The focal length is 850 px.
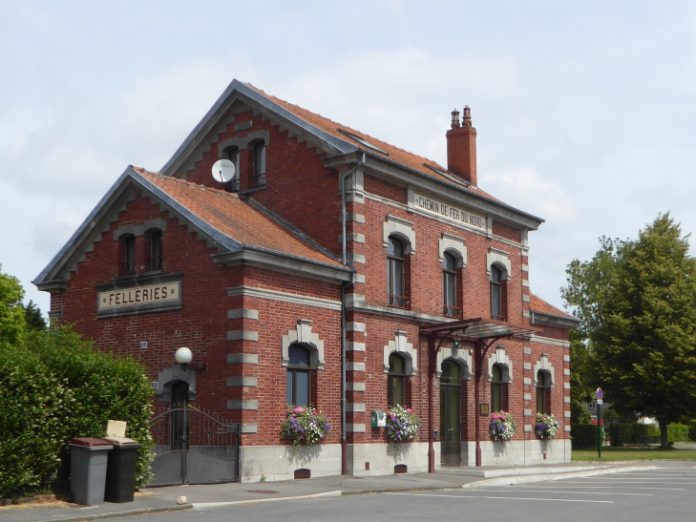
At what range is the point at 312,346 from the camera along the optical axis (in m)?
20.0

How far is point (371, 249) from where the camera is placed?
71.4ft

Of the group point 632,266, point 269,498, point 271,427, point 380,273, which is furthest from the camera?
point 632,266

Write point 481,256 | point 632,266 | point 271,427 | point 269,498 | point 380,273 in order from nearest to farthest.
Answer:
1. point 269,498
2. point 271,427
3. point 380,273
4. point 481,256
5. point 632,266

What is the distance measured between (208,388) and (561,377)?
1585 cm

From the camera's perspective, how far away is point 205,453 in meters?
17.6

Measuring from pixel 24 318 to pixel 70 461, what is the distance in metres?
29.6

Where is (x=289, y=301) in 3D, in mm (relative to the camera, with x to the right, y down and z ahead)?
(-1340, 922, 19468)

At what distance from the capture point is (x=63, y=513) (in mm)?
12552

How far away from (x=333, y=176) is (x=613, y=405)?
28.9 m

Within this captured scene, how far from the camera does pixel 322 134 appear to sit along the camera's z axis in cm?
2173

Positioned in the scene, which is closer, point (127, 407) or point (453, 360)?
point (127, 407)

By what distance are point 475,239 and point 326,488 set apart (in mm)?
11153

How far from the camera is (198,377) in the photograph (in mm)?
18998

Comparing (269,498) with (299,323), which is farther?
(299,323)

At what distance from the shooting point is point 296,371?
19765mm

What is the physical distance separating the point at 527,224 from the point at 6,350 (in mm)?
18440

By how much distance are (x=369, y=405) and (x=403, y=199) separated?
18.7ft

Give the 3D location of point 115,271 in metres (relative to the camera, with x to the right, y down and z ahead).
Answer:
(-5.84, 0.26, 21.22)

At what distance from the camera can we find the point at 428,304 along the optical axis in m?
23.5

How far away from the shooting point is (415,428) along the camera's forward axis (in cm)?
2213

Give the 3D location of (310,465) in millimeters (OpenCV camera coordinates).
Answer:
(-857, 4703, 19484)
